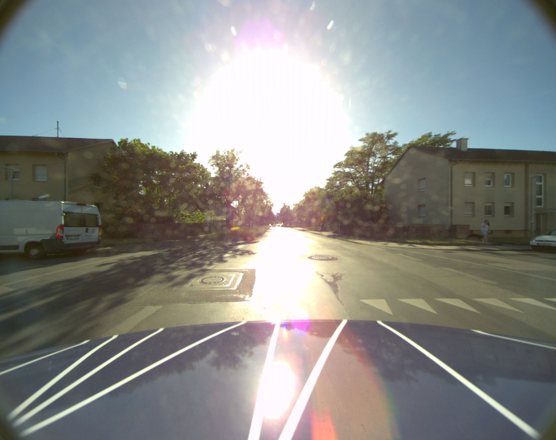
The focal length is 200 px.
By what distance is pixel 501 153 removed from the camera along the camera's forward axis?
2203cm

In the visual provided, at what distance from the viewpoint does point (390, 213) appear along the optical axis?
84.5ft

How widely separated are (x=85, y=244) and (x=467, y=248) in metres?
21.6

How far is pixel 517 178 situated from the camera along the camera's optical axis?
730 inches

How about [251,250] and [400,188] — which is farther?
[400,188]

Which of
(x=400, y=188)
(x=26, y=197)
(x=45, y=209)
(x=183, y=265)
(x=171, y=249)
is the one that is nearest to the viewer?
(x=183, y=265)

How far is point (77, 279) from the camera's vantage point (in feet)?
18.5

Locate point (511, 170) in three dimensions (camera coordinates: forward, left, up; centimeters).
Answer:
(1847, -2195, 491)

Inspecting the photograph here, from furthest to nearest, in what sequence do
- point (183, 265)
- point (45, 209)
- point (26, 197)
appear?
1. point (26, 197)
2. point (45, 209)
3. point (183, 265)

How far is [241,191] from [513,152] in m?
31.4

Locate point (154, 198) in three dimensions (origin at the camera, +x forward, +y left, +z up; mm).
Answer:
(18133, 11587, 2186)

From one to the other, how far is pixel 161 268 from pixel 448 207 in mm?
22796

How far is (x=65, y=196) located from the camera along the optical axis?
53.0ft

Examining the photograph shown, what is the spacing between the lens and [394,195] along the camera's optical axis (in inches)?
990

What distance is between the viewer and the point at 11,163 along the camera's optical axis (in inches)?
623

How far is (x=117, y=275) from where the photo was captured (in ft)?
19.5

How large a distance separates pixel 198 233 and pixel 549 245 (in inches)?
1072

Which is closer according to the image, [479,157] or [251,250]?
[251,250]

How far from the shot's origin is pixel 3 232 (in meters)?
7.91

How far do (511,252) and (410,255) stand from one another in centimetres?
722

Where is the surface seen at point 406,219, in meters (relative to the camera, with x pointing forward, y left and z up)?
(23.09, -15.04, 0.35)

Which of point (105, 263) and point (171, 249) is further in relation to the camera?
point (171, 249)

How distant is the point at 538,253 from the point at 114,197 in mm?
31497
